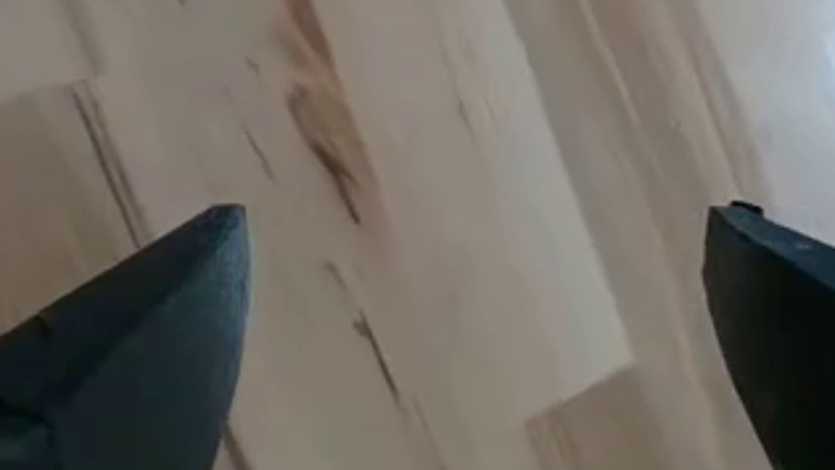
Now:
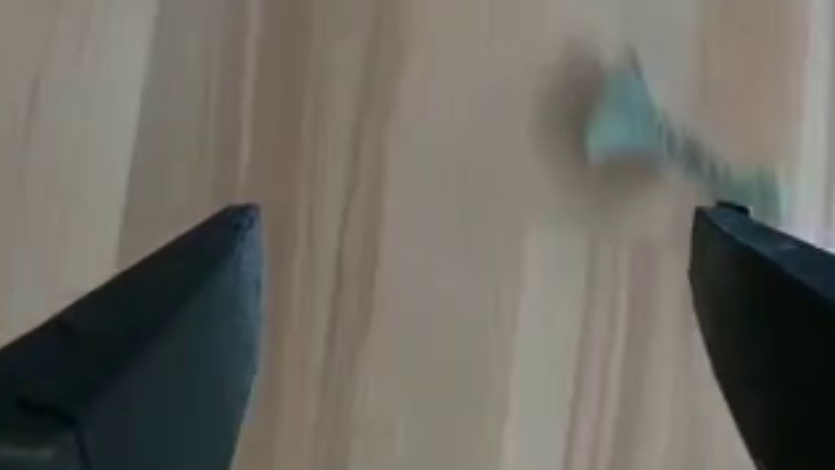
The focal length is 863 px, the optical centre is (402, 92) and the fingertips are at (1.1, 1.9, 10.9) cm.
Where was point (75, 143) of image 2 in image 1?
[511, 139]
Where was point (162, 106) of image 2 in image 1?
[551, 80]
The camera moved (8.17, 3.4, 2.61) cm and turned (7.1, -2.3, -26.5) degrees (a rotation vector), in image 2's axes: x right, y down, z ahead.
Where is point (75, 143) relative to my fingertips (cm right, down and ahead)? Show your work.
Match in image 1: (511, 139)
Lens distortion: small
Without the rotation = (511, 139) rotated by (-7.1, 2.3, 26.5) degrees = (490, 297)
Disparity in x = 490 − 75 = 415 px
Pixels from centre = 490 − 402 = 88 px
Depth = (focal length × move right − pixels from centre × move ahead) ÷ disparity = (863 × 8.17 − 88 × 2.61) ÷ 415 = (7050.71 − 229.68) ÷ 415 = 6821.03 ÷ 415 = 16.4 cm
Right of the camera = (x − centre x) × depth ÷ focal length = (75 − 402) × 16.4 ÷ 863 = -6.2 cm
Down from the camera = (y − centre y) × depth ÷ focal length = (143 − 92) × 16.4 ÷ 863 = 1.0 cm
From the fingertips = (right, down, depth) − fingertips = (-6.2, 1.0, 16.4) − (1.1, 1.9, 10.9) = (-7.3, -0.9, 5.5) cm
Between the fingers? no
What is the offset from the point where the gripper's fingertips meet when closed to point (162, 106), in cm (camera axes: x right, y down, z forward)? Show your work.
Match in image 1: (551, 80)
Lens distortion: small
Without the rotation = (551, 80) rotated by (-7.1, 2.3, 26.5) degrees = (552, 261)
Disparity in x = 552 − 162 = 390 px
Pixels from centre = 552 − 402 = 150 px
Depth = (focal length × move right − pixels from centre × move ahead) ÷ disparity = (863 × 8.17 − 150 × 2.61) ÷ 390 = (7050.71 − 391.5) ÷ 390 = 6659.21 ÷ 390 = 17.1 cm
Right of the camera = (x − centre x) × depth ÷ focal length = (162 − 402) × 17.1 ÷ 863 = -4.8 cm
Down from the camera = (y − centre y) × depth ÷ focal length = (106 − 92) × 17.1 ÷ 863 = 0.3 cm
From the fingertips = (right, down, depth) − fingertips = (-4.8, 0.3, 17.1) − (1.1, 1.9, 10.9) = (-5.9, -1.6, 6.2) cm
Between the fingers? no
